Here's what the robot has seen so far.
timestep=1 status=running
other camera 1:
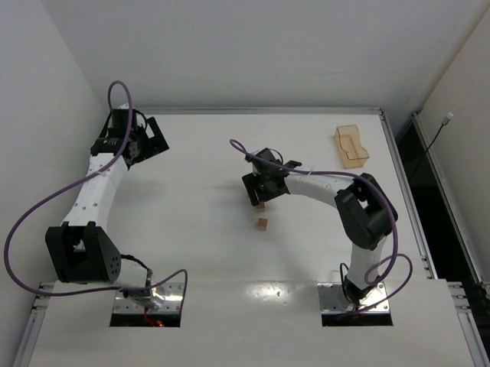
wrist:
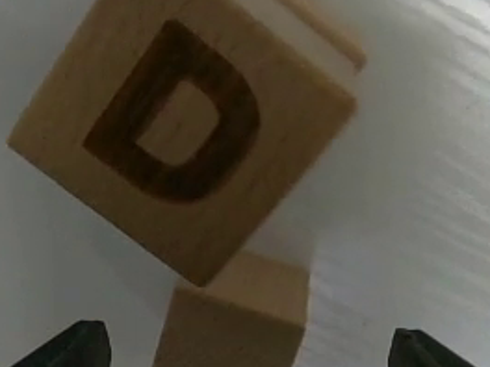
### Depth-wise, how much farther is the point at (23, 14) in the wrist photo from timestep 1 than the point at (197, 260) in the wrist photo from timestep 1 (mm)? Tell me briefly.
by 82 mm

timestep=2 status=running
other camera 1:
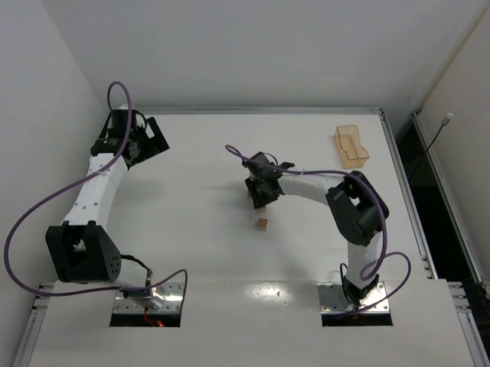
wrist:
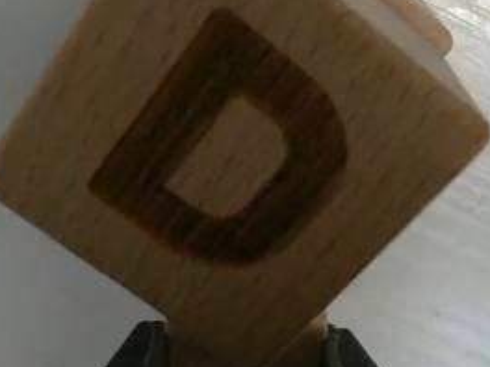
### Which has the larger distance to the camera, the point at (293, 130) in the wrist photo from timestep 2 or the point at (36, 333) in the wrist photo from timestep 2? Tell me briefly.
That's the point at (36, 333) in the wrist photo from timestep 2.

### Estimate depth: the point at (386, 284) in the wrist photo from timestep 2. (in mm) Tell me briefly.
That's 158 mm.

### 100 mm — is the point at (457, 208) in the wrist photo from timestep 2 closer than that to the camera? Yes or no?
no

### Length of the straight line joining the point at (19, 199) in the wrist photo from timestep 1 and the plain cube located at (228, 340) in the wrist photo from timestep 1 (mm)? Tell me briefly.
Close to 66 mm.

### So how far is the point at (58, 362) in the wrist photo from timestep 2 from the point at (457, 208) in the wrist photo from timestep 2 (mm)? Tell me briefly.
Around 99 mm.

